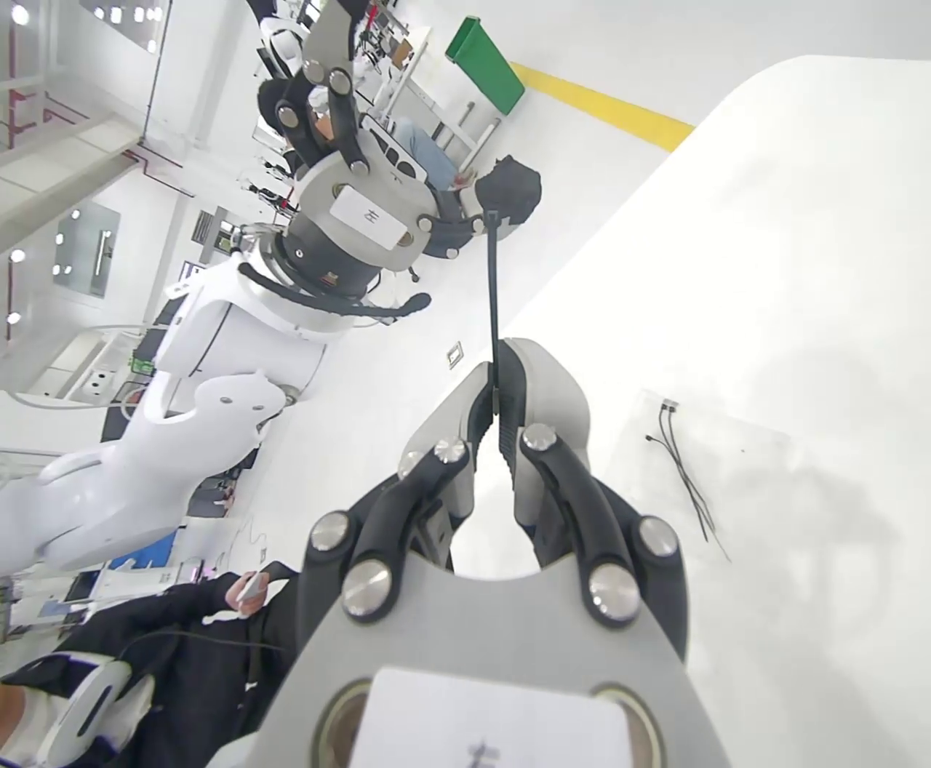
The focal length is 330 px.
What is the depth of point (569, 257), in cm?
142.6
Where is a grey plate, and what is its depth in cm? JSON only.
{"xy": [324, 187], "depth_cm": 16.6}
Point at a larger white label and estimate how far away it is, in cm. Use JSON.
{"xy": [494, 728], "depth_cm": 4.3}
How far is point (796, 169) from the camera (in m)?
0.267
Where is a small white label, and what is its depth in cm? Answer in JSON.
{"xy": [366, 216], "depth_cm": 18.1}
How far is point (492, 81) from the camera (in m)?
2.083
